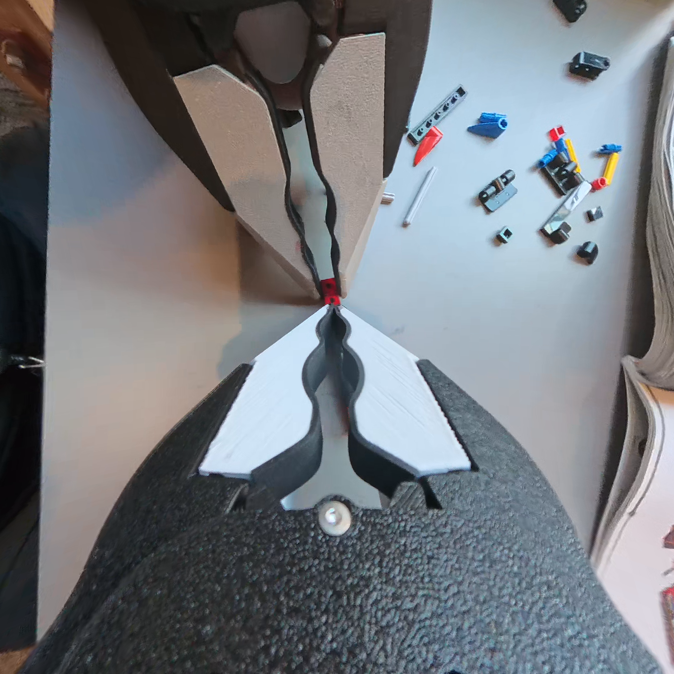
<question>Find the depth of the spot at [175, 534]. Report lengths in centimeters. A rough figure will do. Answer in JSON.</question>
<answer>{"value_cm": 5}</answer>
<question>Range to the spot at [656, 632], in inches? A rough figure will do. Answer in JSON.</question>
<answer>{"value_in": 8}</answer>
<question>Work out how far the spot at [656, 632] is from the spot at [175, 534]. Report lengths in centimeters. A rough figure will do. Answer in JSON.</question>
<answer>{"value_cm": 33}</answer>
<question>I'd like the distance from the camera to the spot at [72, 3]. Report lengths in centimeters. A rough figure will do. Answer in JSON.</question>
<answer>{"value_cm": 15}</answer>
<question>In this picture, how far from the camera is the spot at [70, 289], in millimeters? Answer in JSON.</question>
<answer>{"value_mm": 144}</answer>
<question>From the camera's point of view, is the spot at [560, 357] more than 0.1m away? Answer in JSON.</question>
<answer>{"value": true}</answer>
